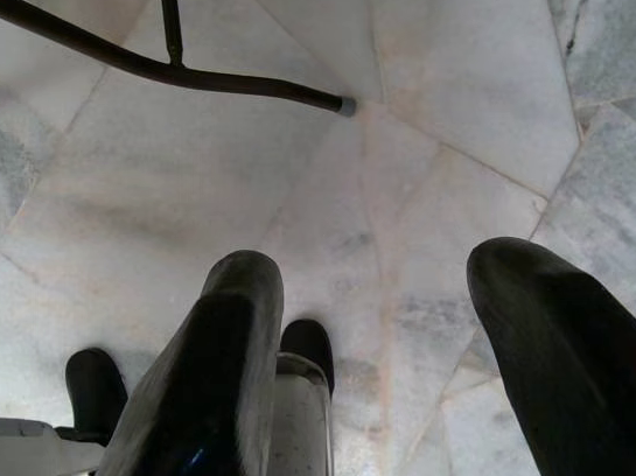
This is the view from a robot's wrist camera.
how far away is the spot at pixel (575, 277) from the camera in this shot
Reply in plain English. The scene depth at the spot at pixel (575, 277) is 7.7 centimeters.
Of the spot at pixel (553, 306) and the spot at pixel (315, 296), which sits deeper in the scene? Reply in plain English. Of the spot at pixel (553, 306) and the spot at pixel (315, 296), the one with the larger depth is the spot at pixel (315, 296).
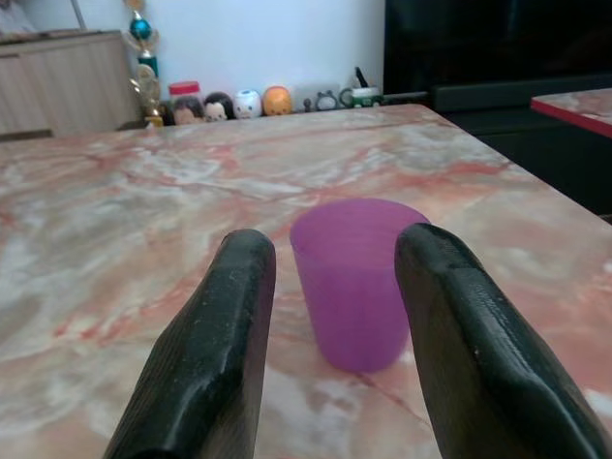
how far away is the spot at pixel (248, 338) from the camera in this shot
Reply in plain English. The scene depth at the spot at pixel (248, 338) is 6.3 centimeters.
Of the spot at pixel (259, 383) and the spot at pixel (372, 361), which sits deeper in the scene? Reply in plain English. Of the spot at pixel (259, 383) and the spot at pixel (372, 361), the one with the larger depth is the spot at pixel (372, 361).
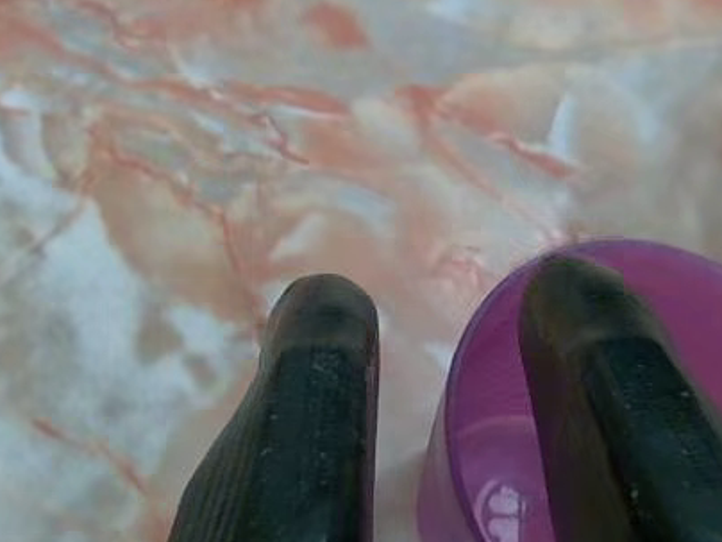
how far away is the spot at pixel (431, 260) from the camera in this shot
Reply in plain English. The scene depth at the spot at pixel (431, 260) is 23.0 centimeters.
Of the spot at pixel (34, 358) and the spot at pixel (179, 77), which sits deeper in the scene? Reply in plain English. Of the spot at pixel (34, 358) and the spot at pixel (179, 77), the one with the larger depth is the spot at pixel (179, 77).
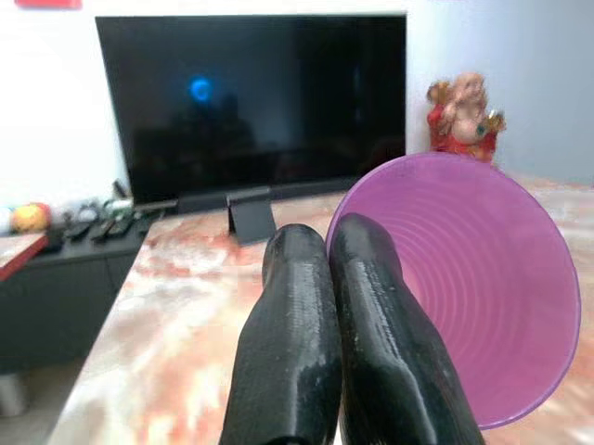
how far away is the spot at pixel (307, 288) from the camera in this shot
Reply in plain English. The scene depth at the spot at pixel (307, 288) is 6.9 centimeters.
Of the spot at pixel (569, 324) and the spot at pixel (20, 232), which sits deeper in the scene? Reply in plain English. Of the spot at pixel (569, 324) and the spot at pixel (20, 232), the one with the larger depth is the spot at pixel (20, 232).
